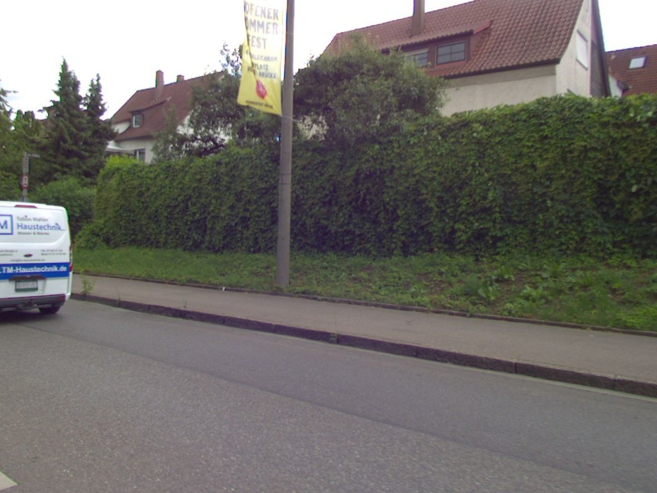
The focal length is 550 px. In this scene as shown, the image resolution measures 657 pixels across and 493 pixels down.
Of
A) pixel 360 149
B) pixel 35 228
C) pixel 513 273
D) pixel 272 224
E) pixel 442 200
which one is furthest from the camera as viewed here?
pixel 272 224

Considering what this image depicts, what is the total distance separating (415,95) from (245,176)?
5050 millimetres

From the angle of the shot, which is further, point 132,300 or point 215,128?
point 215,128

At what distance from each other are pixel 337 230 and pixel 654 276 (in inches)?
256

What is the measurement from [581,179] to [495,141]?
168cm

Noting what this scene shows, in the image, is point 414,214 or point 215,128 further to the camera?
point 215,128

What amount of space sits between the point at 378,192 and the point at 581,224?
13.9 feet

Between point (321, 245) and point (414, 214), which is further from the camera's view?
point (321, 245)

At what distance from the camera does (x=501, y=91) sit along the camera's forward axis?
871 inches

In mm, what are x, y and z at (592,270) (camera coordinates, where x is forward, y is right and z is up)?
(9929, 4461, -375)

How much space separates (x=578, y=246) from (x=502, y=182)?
5.75 feet

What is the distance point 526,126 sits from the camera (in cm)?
1088

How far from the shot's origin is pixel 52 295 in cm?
799

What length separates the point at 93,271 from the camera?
858cm

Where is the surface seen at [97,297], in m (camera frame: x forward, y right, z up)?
(8.74, -3.76, -0.82)

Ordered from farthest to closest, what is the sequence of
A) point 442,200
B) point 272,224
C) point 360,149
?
point 272,224 > point 360,149 > point 442,200

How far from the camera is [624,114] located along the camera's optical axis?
1012 centimetres

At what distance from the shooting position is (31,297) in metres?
7.75

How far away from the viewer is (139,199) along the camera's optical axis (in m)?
18.2

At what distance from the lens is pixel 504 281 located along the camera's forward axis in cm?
1026

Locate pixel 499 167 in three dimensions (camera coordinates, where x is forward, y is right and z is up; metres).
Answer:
(11.10, 3.31, 1.51)

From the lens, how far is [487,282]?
10196 millimetres

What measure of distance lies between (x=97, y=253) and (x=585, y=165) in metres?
8.63
